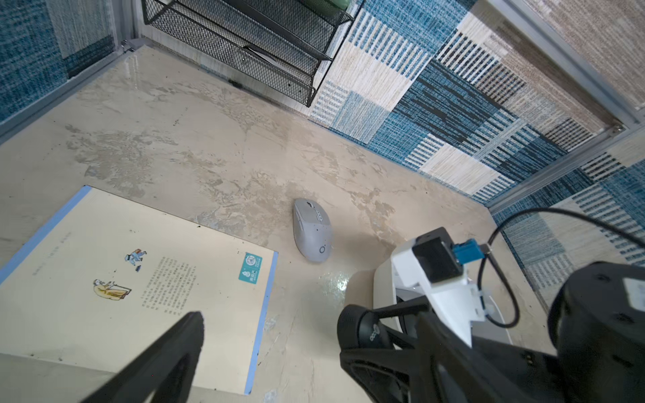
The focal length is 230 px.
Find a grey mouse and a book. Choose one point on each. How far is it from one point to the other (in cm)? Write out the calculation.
Grey mouse: at (312, 231), depth ~ 35.2 cm
Book: at (139, 278), depth ~ 25.0 cm
Gap across the image ~ 19.5 cm
Depth gap = 35.2 - 25.0 = 10.2 cm
Total distance = sqrt(gap across the image**2 + depth gap**2) = sqrt(19.5**2 + 10.2**2) = 22.0 cm
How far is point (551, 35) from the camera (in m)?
0.457
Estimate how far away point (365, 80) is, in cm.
56.3
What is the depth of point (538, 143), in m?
0.660
